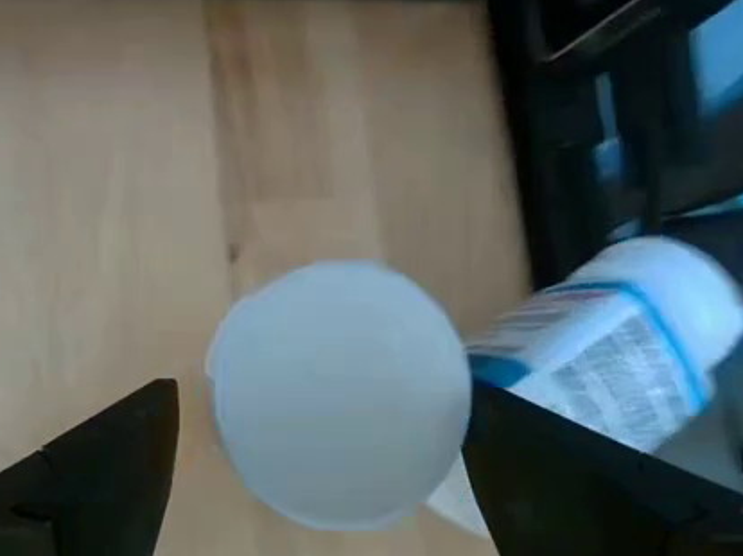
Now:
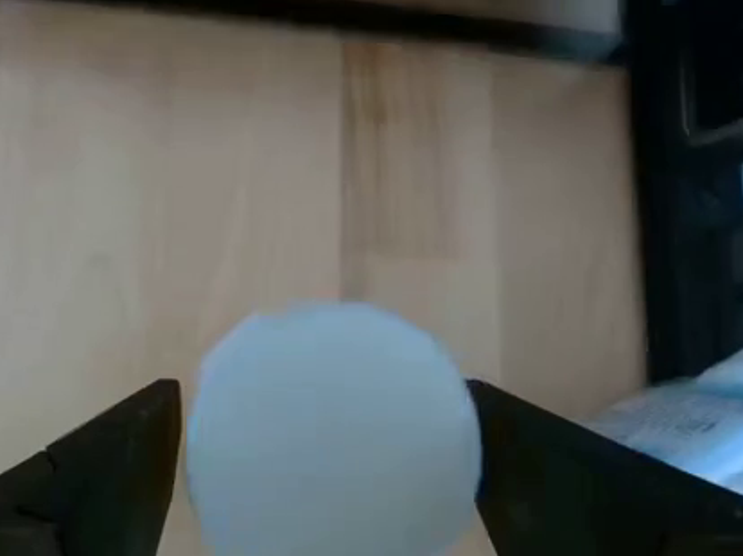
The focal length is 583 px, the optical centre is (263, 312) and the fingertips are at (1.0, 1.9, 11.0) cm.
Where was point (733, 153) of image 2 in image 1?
[579, 68]
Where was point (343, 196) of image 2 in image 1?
[219, 151]
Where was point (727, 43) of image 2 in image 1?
out of view
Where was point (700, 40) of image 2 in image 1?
out of view
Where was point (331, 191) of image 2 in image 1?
[206, 147]
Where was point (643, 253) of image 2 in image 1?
[516, 168]
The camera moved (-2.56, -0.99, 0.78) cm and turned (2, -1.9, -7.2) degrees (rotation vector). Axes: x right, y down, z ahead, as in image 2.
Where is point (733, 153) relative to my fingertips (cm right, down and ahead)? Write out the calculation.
Match in image 1: (579, 68)
Lens distortion: small
With the camera's turn undone = (579, 68) rotated by (-2, 1.9, 7.2) degrees = (627, 130)
Parallax in x = 627 - 733 = -106 px
Pixels from centre = 627 - 263 = 364 px
Depth = (focal length × move right - pixels from centre × move ahead) / parallax = (583 × (-2.56) - 364 × 0.78) / (-106) = (-1492.48 - 283.92) / (-106) = -1776.4 / (-106) = 16.8 cm
Right of the camera ≈ 13.8 cm
Down from the camera ≈ -4.6 cm
Offset = (right, down, depth) - fingertips = (13.8, -4.6, 16.8) - (1.0, 1.9, 11.0) = (12.8, -6.5, 5.8) cm
Is that point where the fingertips would close? no
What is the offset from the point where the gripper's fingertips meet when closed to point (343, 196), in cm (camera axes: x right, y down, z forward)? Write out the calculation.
Match in image 1: (219, 151)
Lens distortion: small
With the camera's turn undone = (219, 151) rotated by (-2, 1.9, 7.2) degrees = (258, 170)
Parallax in x = 258 - 343 = -85 px
Pixels from centre = 258 - 263 = -5 px
Depth = (focal length × move right - pixels from centre × move ahead) / parallax = (583 × (-2.56) - (-5) × 0.78) / (-85) = (-1492.48 - (-3.9)) / (-85) = -1488.58 / (-85) = 17.5 cm
Right of the camera = (x - centre x) × depth / focal length = (343 - 263) × 17.5 / 583 = 2.4 cm
Down from the camera = (y - centre y) × depth / focal length = (196 - 312) × 17.5 / 583 = -3.5 cm
Offset = (right, down, depth) - fingertips = (2.4, -3.5, 17.5) - (1.0, 1.9, 11.0) = (1.4, -5.4, 6.5) cm
Is that point where the fingertips would close? no
